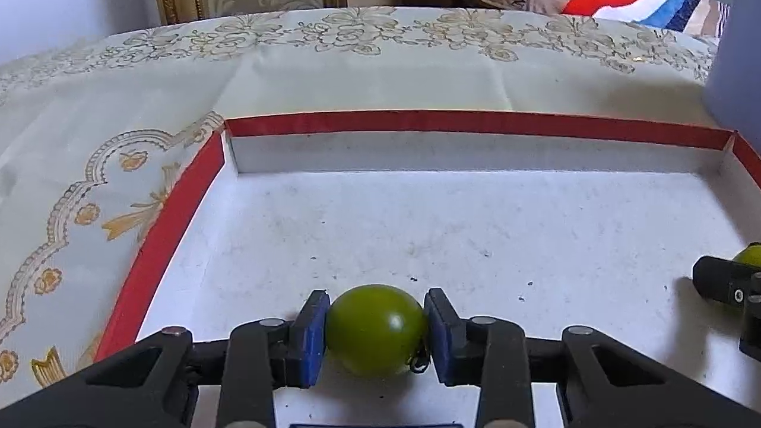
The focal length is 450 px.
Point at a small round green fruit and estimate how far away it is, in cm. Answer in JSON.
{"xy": [376, 338], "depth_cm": 12.4}
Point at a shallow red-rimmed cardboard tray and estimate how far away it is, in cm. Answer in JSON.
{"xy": [167, 240], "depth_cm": 16.7}
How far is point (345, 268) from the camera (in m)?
0.19
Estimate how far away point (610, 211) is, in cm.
21.0
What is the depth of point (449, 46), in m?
0.38
